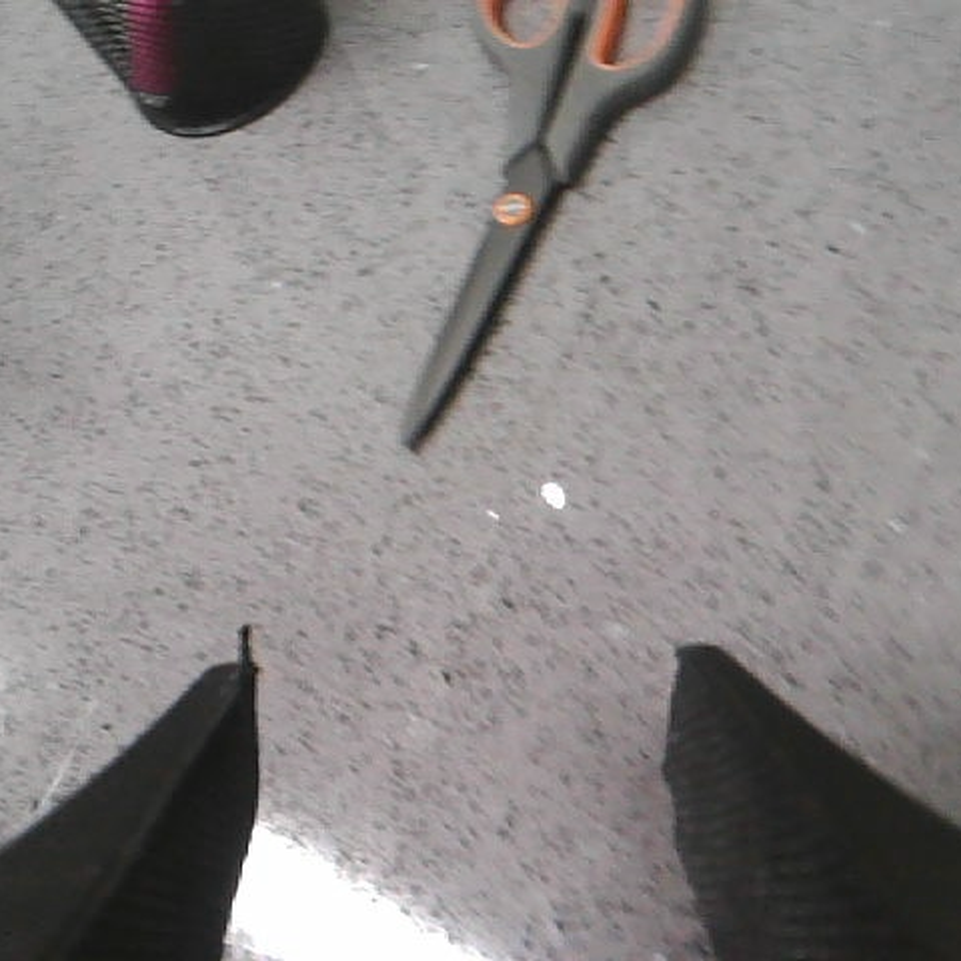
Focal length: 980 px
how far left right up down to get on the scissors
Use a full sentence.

The planar move that aligns the end effector with the scissors is 1.4 in right and 2.9 in up.

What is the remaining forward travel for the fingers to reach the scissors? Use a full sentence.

The along-axis distance from the fingertips to the scissors works out to 9.1 in.

